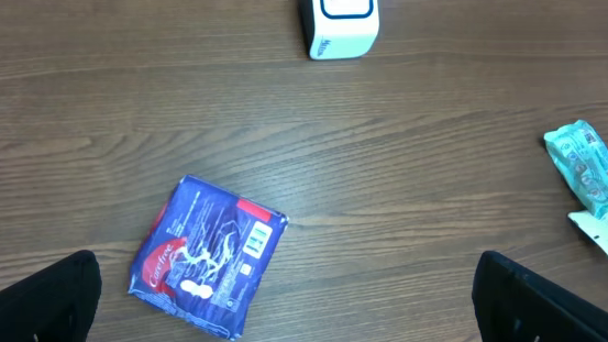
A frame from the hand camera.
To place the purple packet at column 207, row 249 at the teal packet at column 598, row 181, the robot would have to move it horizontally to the right in the image.
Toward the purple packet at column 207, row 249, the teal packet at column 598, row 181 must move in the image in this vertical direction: down.
